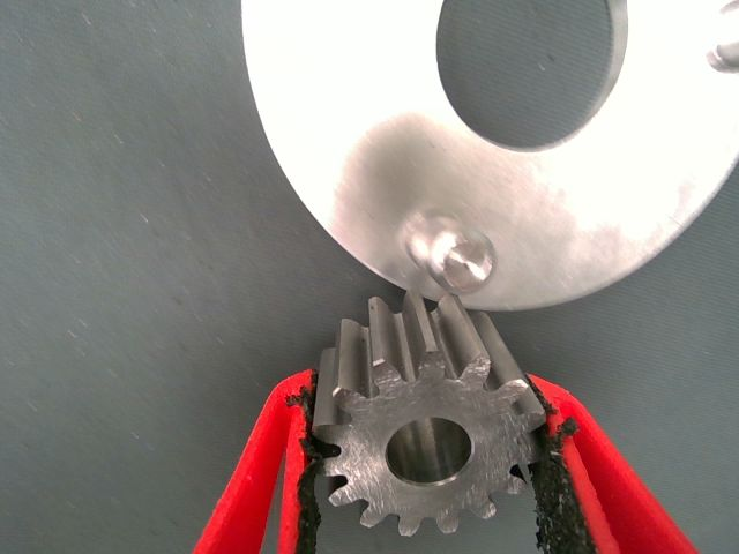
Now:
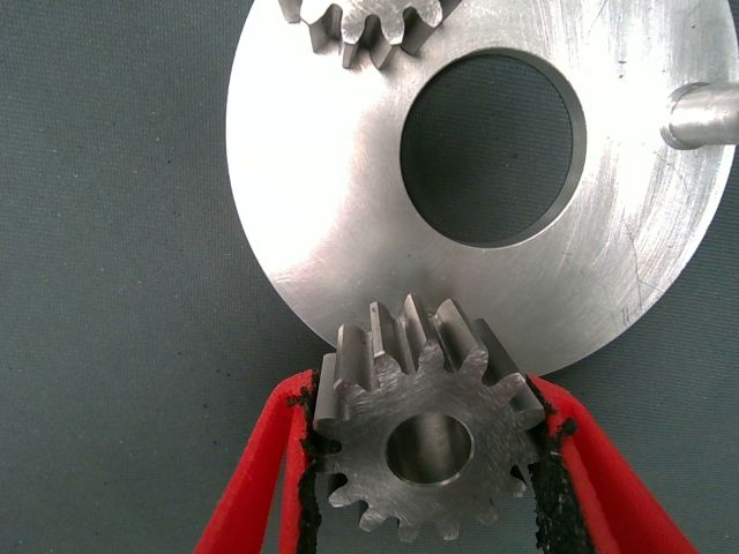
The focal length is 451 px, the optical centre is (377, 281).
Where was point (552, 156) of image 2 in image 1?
[589, 65]
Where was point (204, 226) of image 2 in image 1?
[205, 88]
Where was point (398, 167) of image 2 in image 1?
[433, 44]
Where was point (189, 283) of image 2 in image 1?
[179, 154]
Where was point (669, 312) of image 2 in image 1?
[683, 255]
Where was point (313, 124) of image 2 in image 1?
out of view
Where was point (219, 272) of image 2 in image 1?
[216, 146]
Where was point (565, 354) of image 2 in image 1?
[579, 284]
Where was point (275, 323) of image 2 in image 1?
[272, 214]
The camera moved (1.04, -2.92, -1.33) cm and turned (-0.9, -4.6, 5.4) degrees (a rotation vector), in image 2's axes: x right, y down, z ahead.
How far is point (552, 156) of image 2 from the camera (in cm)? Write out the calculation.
Match in image 1: (589, 65)
Lens distortion: small
With the camera's turn undone = (589, 65) rotated by (0.9, 4.6, -5.4) degrees = (614, 25)
Parallax in y = 25 - 156 = -131 px
Pixels from centre = 25 - 281 = -256 px
Depth = (focal length · move down - pixels from centre · move ahead) / parallax = (451 · (-2.92) - (-256) · (-1.33)) / (-131) = (-1316.92 - 340.48) / (-131) = -1657.4 / (-131) = 12.7 cm
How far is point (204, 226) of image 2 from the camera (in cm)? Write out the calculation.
Match in image 1: (205, 88)
Lens distortion: small
With the camera's turn undone = (205, 88) rotated by (0.9, 4.6, -5.4) degrees = (227, 100)
Parallax in y = 100 - 226 = -126 px
Pixels from centre = 100 - 281 = -181 px
Depth = (focal length · move down - pixels from centre · move ahead) / parallax = (451 · (-2.92) - (-181) · (-1.33)) / (-126) = (-1316.92 - 240.73) / (-126) = -1557.65 / (-126) = 12.4 cm
